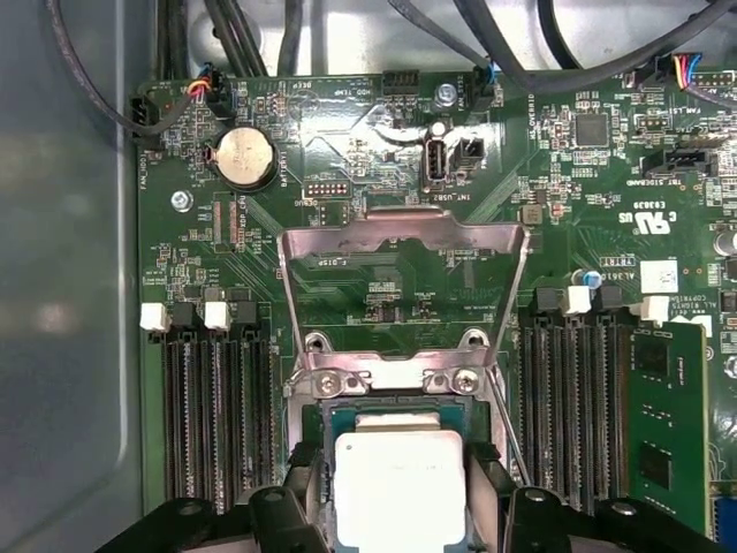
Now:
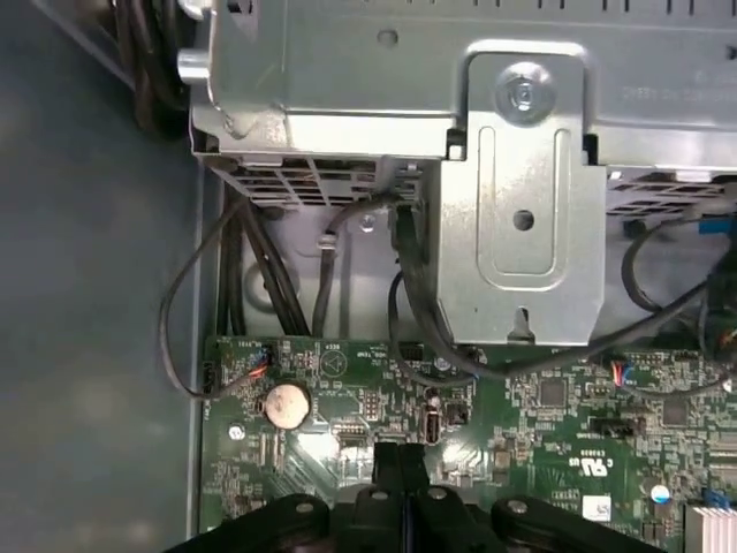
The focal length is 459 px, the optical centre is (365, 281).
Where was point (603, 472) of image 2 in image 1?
[665, 229]
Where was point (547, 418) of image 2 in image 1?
[586, 162]
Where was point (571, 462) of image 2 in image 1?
[622, 218]
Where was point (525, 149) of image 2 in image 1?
out of view
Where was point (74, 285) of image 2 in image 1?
out of view
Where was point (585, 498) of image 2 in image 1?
[643, 264]
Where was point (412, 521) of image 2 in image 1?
on the gripper
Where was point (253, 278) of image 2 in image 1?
[201, 28]
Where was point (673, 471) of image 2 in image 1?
out of view
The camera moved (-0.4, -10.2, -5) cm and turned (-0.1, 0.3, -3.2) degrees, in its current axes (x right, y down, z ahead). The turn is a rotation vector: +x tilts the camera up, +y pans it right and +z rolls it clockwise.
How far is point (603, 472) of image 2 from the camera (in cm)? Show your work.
Same point in image 1: (665, 229)
Lens distortion: small
Corrected for the turn = (665, 229) rotated by (0.1, -0.3, 3.2) degrees = (664, 245)
Parallax in y = 245 - 472 = -227 px
Pixels from centre = 245 - 281 = -36 px
Depth = (focal length × move down - pixels from centre × move ahead) / parallax = (459 × (-10.2) - (-36) × (-5)) / (-227) = (-4681.8 - 180) / (-227) = -4861.8 / (-227) = 21.4 cm
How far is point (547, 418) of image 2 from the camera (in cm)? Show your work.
Same point in image 1: (586, 162)
Lens distortion: small
Corrected for the turn = (586, 162) rotated by (0.1, -0.3, 3.2) degrees = (589, 174)
Parallax in y = 174 - 418 = -244 px
Pixels from centre = 174 - 281 = -107 px
Depth = (focal length × move down - pixels from centre × move ahead) / parallax = (459 × (-10.2) - (-107) × (-5)) / (-244) = (-4681.8 - 535) / (-244) = -5216.8 / (-244) = 21.4 cm
